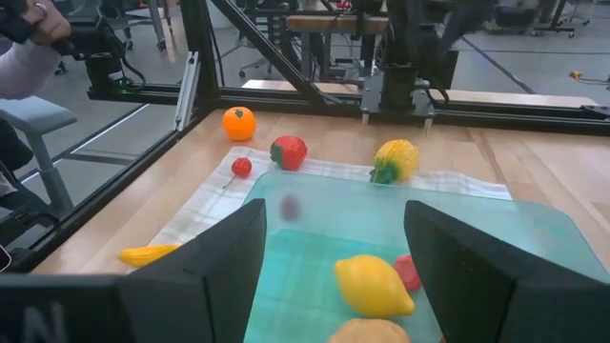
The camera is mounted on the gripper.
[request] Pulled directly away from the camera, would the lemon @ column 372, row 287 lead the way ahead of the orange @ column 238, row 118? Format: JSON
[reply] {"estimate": "no"}
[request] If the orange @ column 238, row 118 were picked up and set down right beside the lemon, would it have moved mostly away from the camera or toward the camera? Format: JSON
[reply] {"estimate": "toward the camera"}
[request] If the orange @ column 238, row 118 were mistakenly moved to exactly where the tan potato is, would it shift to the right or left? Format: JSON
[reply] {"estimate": "right"}
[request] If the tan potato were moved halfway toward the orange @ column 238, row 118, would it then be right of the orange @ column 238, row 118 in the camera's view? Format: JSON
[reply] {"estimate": "yes"}
